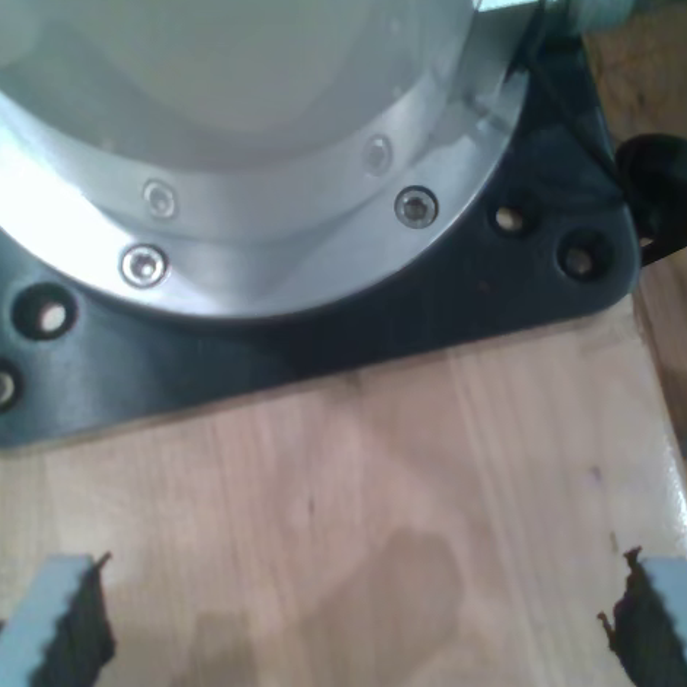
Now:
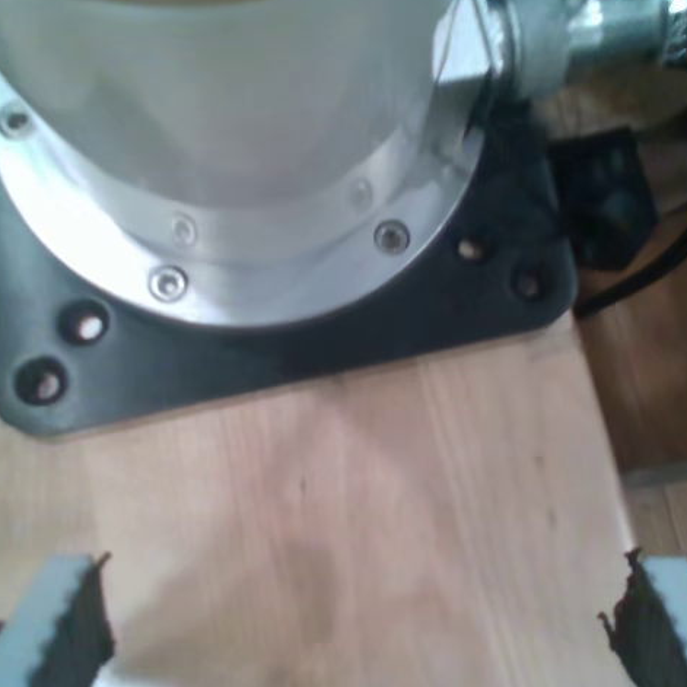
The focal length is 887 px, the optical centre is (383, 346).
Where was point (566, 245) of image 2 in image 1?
[626, 213]
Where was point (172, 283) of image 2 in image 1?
[149, 265]
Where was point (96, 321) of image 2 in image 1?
[60, 311]
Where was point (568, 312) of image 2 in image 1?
[629, 294]
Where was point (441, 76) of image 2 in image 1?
[481, 5]
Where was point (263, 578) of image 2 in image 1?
[265, 618]
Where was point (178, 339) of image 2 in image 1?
[159, 332]
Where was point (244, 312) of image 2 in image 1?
[237, 299]
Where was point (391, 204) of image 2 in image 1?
[415, 166]
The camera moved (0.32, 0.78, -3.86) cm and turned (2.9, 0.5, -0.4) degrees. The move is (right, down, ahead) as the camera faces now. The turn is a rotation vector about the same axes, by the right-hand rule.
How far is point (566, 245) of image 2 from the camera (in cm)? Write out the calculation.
Same point in image 1: (626, 213)
Lens distortion: small
Corrected for the turn = (626, 213) rotated by (-2.9, -0.5, 0.4) degrees = (617, 261)
Disparity in x = 617 - 566 = 51 px
Pixels from centre = 617 - 383 = 234 px
Depth = (focal length * move right - pixels from centre * move ahead) / disparity = (887 * 0.32 - 234 * (-3.86)) / 51 = (283.84 - (-903.24)) / 51 = 1187.08 / 51 = 23.3 cm
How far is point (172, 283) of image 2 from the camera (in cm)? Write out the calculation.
Same point in image 1: (149, 265)
Lens distortion: small
Corrected for the turn = (149, 265) rotated by (-2.9, -0.5, 0.4) degrees = (142, 308)
Disparity in x = 142 - 172 = -30 px
Pixels from centre = 142 - 383 = -241 px
Depth = (focal length * move right - pixels from centre * move ahead) / disparity = (887 * 0.32 - (-241) * (-3.86)) / (-30) = (283.84 - 930.26) / (-30) = -646.42 / (-30) = 21.5 cm
